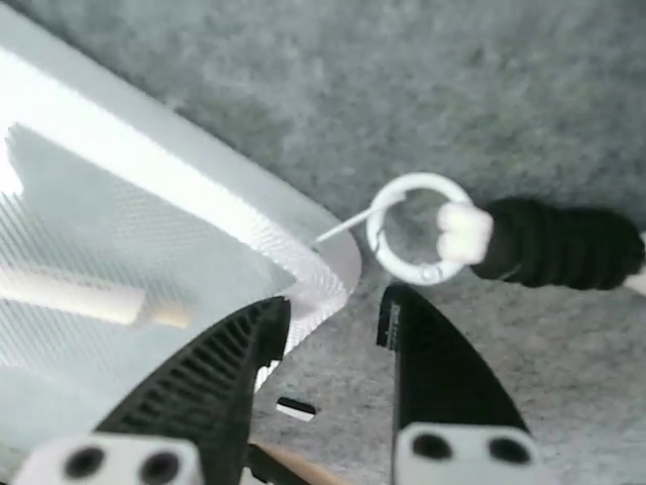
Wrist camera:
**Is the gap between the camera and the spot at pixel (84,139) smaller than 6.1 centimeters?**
No.

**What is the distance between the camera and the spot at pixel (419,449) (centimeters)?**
I'd estimate 7.6 centimeters.

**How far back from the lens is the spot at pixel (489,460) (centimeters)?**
Depth: 7.4 centimeters.

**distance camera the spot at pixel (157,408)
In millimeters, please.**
The camera is 82 millimeters from the spot at pixel (157,408).

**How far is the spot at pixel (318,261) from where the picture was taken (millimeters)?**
Around 124 millimeters.

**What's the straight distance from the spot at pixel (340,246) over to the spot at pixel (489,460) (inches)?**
That's roughly 2.7 inches.

